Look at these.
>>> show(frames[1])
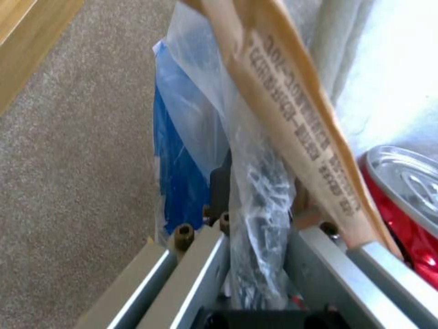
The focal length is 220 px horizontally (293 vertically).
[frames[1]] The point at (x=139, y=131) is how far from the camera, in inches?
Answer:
Approx. 15.6 inches
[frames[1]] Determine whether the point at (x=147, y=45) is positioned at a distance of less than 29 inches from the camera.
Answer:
Yes
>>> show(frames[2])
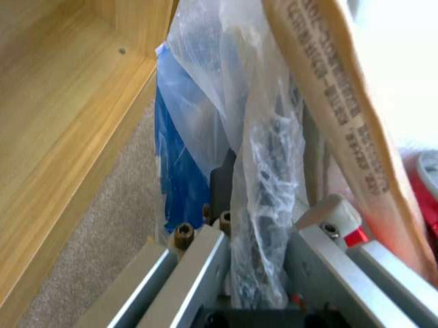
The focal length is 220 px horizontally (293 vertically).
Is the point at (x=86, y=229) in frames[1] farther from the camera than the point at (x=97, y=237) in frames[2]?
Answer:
No
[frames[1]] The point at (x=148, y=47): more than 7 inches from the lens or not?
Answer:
Yes
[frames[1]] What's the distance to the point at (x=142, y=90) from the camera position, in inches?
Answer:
Approx. 15.9 inches
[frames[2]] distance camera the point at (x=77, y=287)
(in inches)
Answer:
Approx. 14.6 inches
